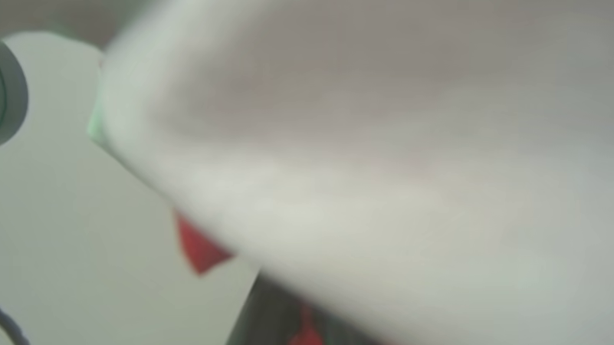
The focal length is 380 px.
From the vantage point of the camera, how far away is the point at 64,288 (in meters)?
0.504

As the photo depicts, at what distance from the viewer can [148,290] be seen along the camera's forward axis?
1.822ft

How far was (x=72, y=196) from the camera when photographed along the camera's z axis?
1.684ft

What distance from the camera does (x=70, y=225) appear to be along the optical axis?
512 millimetres

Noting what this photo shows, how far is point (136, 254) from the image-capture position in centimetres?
54.9

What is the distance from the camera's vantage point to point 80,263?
0.514 meters

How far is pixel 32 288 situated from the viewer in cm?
48.5
